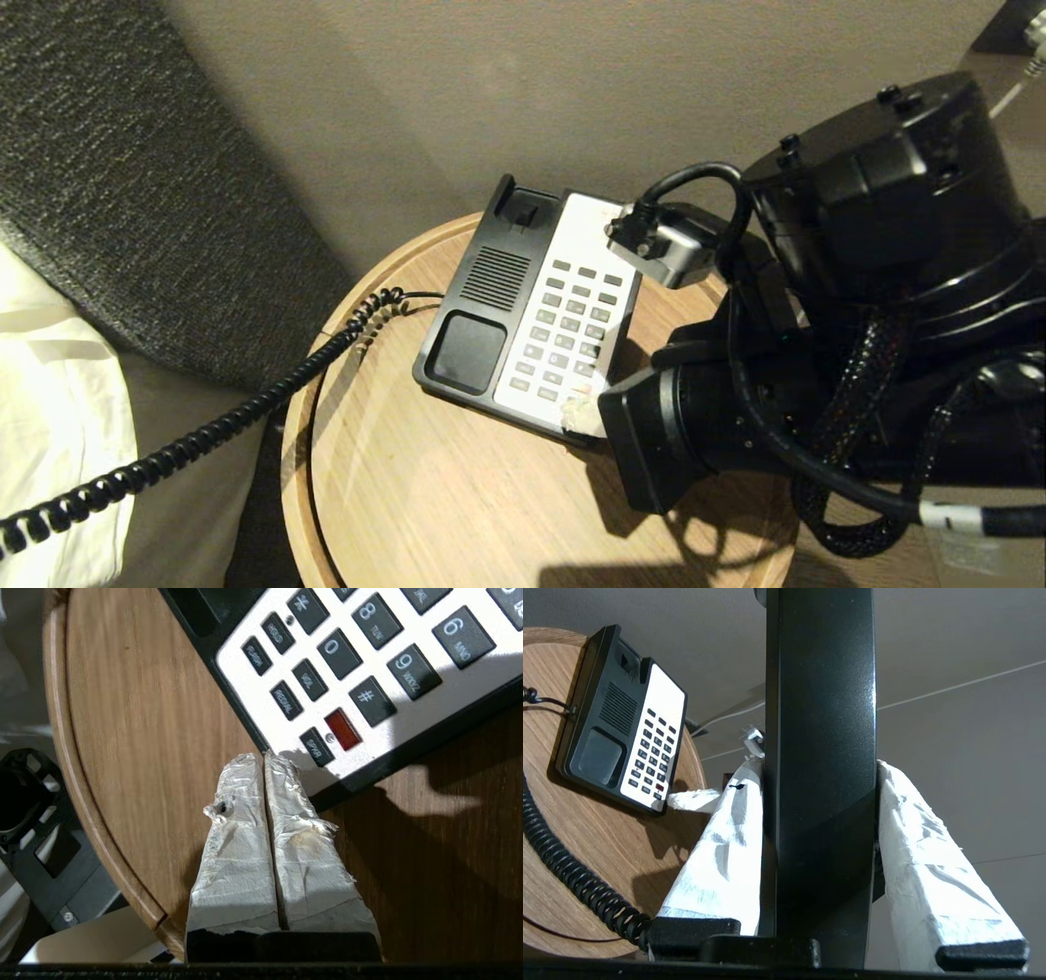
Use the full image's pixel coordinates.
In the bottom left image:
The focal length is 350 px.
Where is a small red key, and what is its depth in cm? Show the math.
Pixel: (342, 725)
Edge pixels: (332, 713), (353, 746)
Span in pixels = sqrt((353 - 332)^2 + (746 - 713)^2) = 39 px
Real span: about 1.4 cm
Depth = focal length * real span / span in pixels = 350 * 1.4 / 39 = 12.6 cm
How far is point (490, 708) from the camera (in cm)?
9.9
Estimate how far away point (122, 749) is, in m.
0.25
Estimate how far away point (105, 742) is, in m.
0.25
